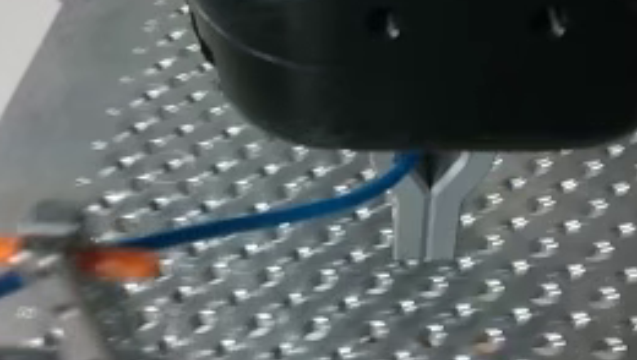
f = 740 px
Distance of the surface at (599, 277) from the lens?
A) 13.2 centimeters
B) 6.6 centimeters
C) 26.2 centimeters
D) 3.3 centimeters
C
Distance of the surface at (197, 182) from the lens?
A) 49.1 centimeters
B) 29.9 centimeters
B
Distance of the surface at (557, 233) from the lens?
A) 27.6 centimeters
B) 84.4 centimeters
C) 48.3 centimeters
A
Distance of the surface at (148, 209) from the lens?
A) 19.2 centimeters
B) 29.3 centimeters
B
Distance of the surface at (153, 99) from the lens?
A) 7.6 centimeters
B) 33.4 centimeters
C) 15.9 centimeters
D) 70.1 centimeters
B
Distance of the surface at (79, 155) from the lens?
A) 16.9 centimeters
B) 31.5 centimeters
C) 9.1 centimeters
B
